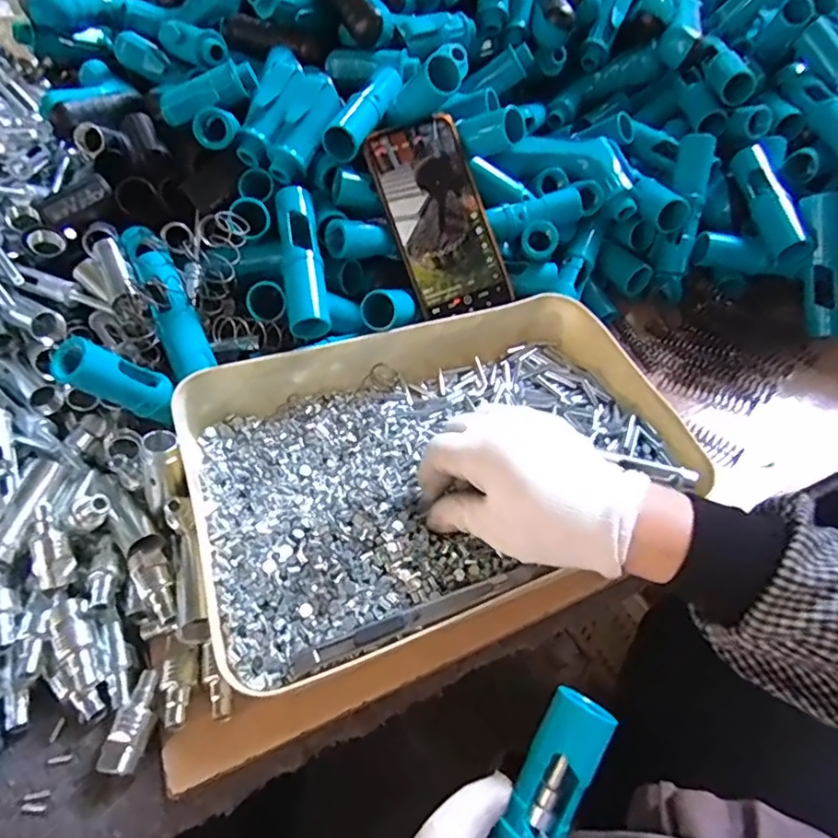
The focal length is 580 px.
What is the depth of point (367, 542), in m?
0.379
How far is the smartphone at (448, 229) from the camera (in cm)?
46.9
